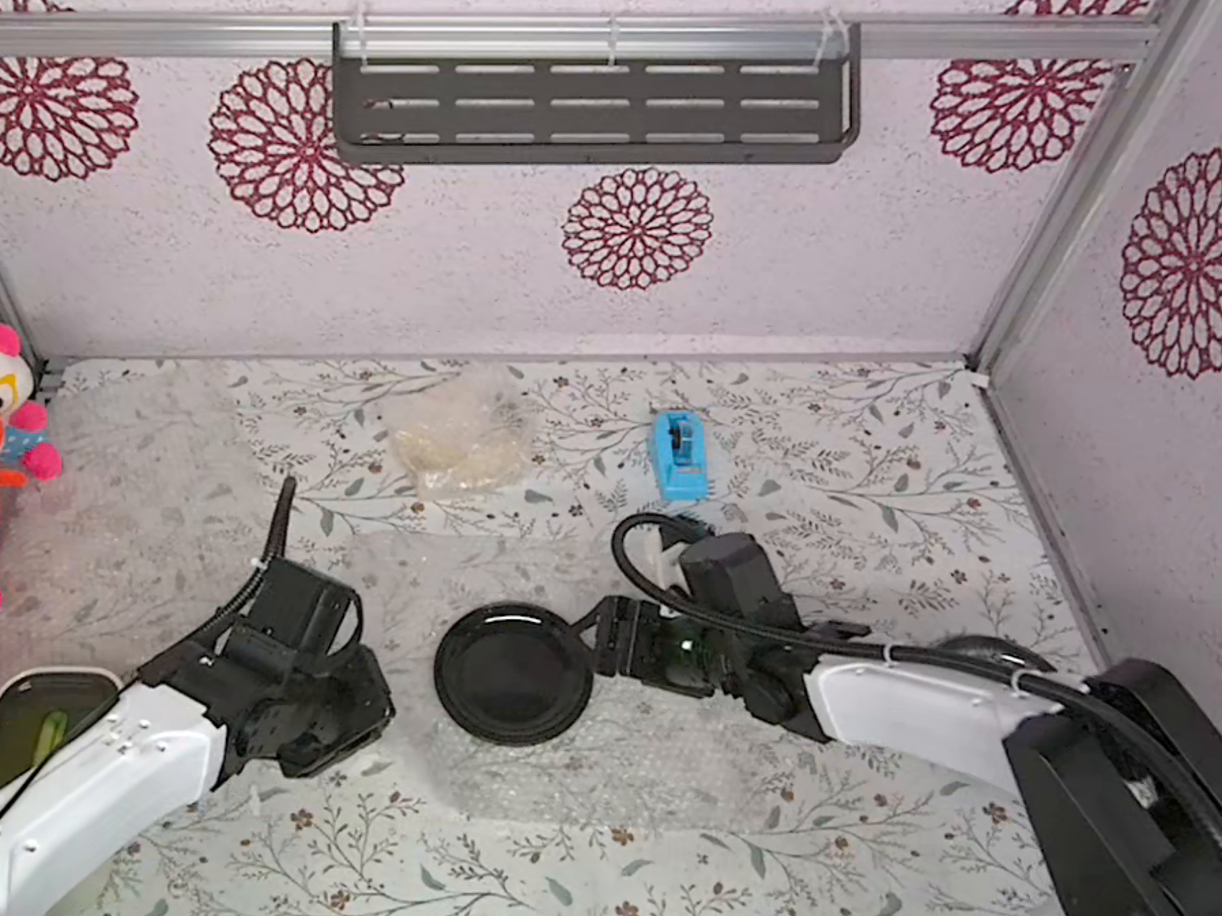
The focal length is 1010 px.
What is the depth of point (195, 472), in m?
1.136
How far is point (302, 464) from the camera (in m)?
1.146
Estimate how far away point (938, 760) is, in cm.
59.0
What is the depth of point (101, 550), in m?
1.070
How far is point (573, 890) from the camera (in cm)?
84.7
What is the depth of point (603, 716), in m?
0.942
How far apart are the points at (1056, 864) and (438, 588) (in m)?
0.628
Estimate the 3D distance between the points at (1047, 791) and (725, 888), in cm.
42.0
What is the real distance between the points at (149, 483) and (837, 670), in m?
0.763
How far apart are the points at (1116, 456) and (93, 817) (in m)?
1.071
